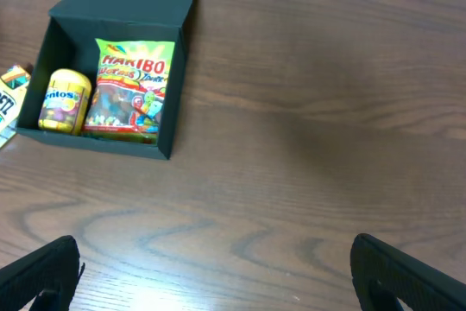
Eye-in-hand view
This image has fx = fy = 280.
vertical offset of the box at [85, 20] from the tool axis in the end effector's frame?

Up by 81 millimetres

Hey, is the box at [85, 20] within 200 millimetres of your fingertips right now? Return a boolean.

False

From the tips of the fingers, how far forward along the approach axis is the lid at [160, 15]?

Approx. 382 millimetres

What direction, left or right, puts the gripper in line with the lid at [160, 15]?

Left

